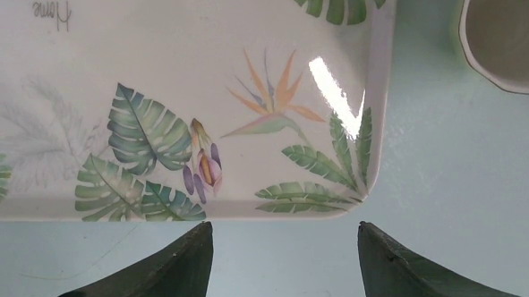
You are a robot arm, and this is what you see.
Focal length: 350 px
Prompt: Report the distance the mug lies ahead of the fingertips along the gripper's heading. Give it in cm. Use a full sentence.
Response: Only counting the approach direction, the mug is forward of the fingertip plane by 20.2 cm.

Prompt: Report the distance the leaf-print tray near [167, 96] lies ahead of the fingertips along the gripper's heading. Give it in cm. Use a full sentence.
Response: Only counting the approach direction, the leaf-print tray is forward of the fingertip plane by 13.0 cm.

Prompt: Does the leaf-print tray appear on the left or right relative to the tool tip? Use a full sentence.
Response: Aligning the TCP with the leaf-print tray requires a shift to the left.

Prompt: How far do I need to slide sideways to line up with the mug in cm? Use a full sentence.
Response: Lining my fingers up with the mug takes a sideways move of 18.5 cm right.

